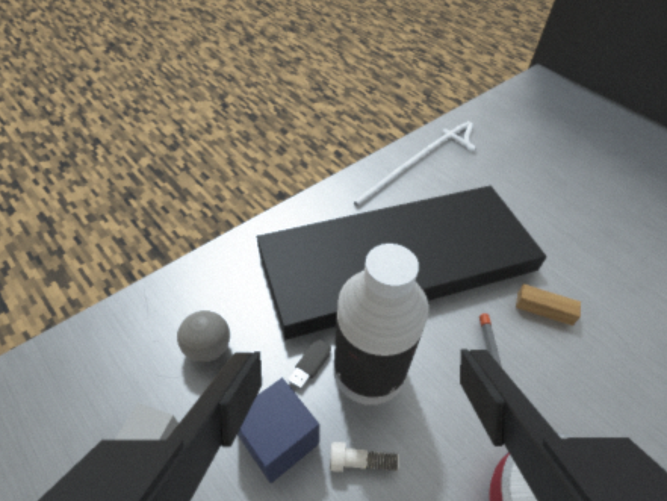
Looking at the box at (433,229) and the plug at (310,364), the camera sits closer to the plug.
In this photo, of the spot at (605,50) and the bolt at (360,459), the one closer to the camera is the bolt at (360,459).
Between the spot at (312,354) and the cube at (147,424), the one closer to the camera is the cube at (147,424).
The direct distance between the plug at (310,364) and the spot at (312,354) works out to 0.8 centimetres.
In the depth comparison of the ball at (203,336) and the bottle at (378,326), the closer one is the bottle.
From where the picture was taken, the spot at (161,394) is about 34.3 centimetres away.
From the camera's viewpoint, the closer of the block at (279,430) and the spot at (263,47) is the block at (279,430).
